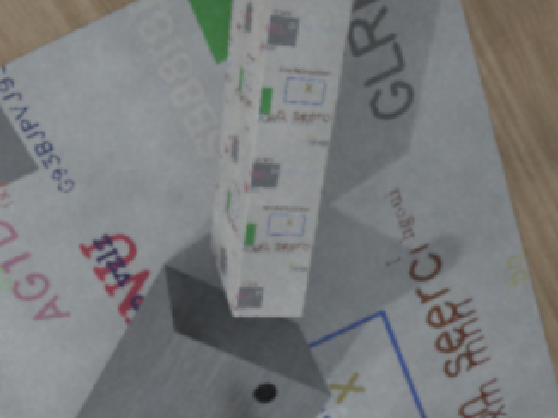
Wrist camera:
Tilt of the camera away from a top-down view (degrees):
25°
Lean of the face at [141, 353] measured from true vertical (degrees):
0°
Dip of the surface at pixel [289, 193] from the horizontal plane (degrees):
0°
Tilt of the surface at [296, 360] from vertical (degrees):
0°
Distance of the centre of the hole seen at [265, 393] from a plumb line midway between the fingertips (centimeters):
11 cm
